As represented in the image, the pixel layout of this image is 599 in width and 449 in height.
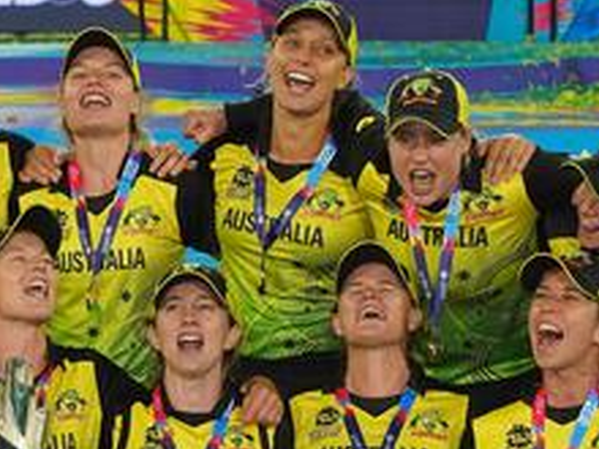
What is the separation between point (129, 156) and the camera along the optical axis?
8.01m

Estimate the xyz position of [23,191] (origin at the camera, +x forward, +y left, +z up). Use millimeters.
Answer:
(8115, 812, 97)

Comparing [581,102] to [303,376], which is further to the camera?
[581,102]

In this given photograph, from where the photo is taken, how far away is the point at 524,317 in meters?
8.17

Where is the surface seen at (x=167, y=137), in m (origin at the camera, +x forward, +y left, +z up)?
(16.70, 0.80, 0.53)

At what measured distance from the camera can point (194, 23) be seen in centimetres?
2030

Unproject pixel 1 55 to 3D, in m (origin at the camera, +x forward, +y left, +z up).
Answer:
(20.40, 2.20, 1.25)

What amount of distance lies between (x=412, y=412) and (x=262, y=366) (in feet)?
2.69

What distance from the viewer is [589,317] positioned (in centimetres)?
714

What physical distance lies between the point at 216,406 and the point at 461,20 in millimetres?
13550

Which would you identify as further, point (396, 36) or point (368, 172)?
point (396, 36)

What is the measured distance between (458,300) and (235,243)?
2.21 feet

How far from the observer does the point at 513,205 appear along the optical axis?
7.99 m

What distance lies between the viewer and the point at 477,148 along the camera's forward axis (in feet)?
26.2

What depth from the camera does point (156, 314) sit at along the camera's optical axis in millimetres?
7326

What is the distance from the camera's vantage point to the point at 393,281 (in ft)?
24.2

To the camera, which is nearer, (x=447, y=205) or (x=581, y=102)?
(x=447, y=205)

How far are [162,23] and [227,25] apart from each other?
49 cm

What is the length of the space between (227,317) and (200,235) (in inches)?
35.8

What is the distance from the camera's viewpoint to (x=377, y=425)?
7409 mm

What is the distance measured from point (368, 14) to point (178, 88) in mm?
2977
